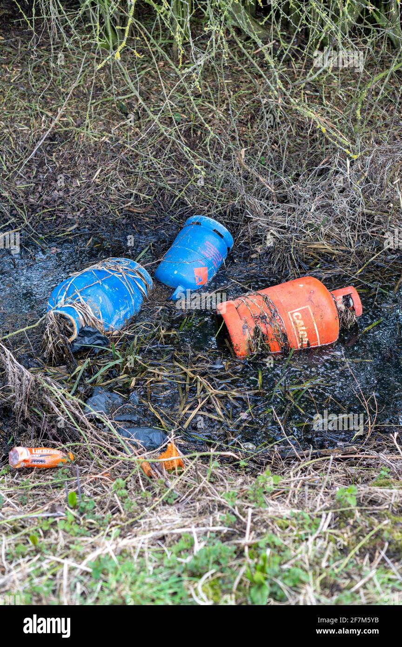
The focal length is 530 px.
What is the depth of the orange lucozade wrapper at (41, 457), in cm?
238.5
